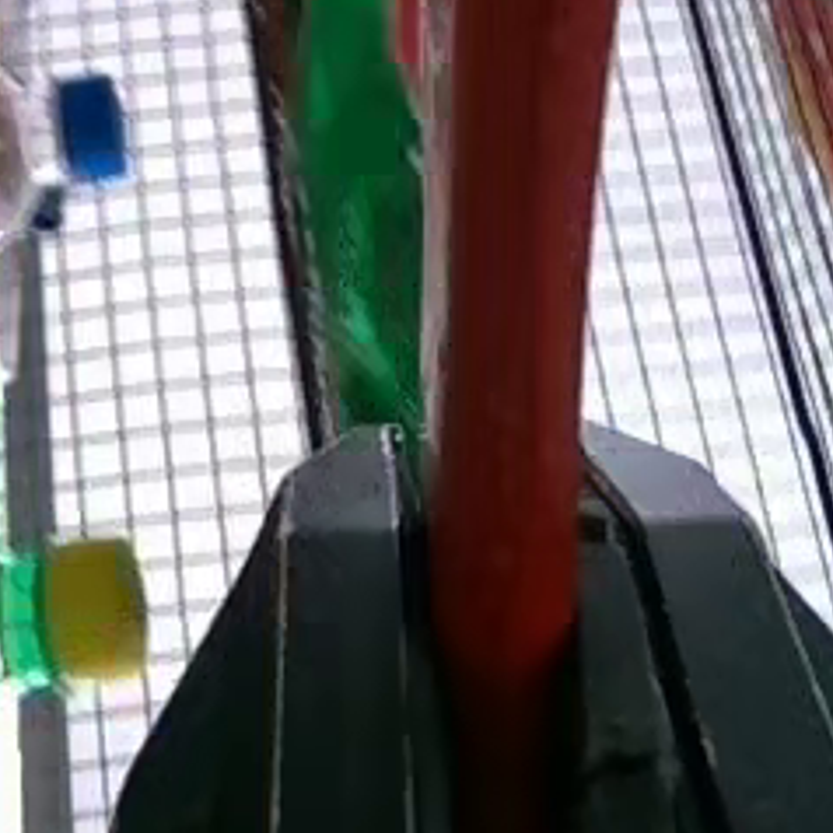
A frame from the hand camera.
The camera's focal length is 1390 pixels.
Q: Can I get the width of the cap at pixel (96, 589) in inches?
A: 0.9
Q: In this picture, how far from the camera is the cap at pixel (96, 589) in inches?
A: 12.3
